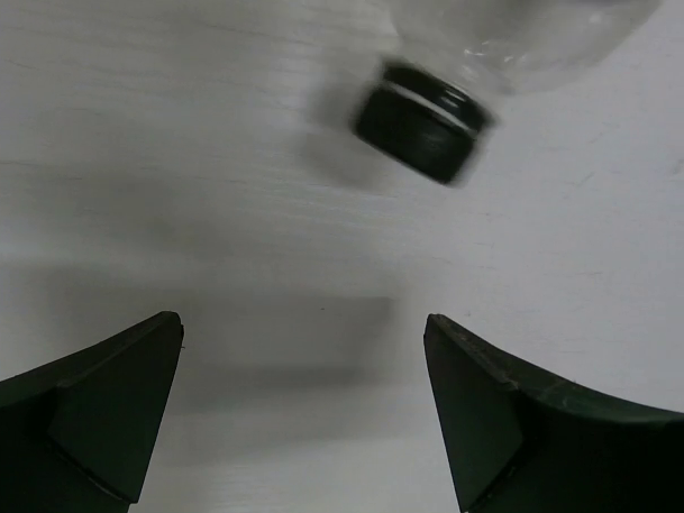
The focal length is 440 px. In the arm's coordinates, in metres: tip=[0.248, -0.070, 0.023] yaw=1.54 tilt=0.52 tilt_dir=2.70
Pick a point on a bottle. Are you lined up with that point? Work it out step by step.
Bottle: pixel (473, 53)
Where the gripper would land: (292, 300)
Offset right in the picture ≈ 0.060 m
Offset up in the picture ≈ 0.084 m
Picture right, in the arm's axes = (cos(yaw), sin(yaw)) = (cos(1.54), sin(1.54)) = (0.031, 1.000)
Picture up, in the arm's axes = (-sin(yaw), cos(yaw)) = (-1.000, 0.031)
Move = offset right × picture right + offset up × picture up = 0.060 × (0.031, 1.000) + 0.084 × (-1.000, 0.031) = (-0.082, 0.063) m
New position = tip + move = (0.248, -0.070) + (-0.082, 0.063) = (0.166, -0.007) m
Length of the move = √((-0.082)² + 0.063²) = 0.103 m
Lined up (within 0.02 m)? 0.103 ≥ 0.02, so no
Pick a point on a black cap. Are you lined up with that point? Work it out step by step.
Black cap: pixel (418, 118)
Where the gripper would land: (292, 300)
Offset right in the picture ≈ 0.033 m
Offset up in the picture ≈ 0.066 m
Picture right, in the arm's axes = (cos(yaw), sin(yaw)) = (cos(1.54), sin(1.54)) = (0.031, 1.000)
Picture up, in the arm's axes = (-sin(yaw), cos(yaw)) = (-1.000, 0.031)
Move = offset right × picture right + offset up × picture up = 0.033 × (0.031, 1.000) + 0.066 × (-1.000, 0.031) = (-0.065, 0.035) m
New position = tip + move = (0.248, -0.070) + (-0.065, 0.035) = (0.183, -0.035) m
Length of the move = √((-0.065)² + 0.035²) = 0.074 m
Lined up (within 0.02 m)? 0.074 ≥ 0.02, so no
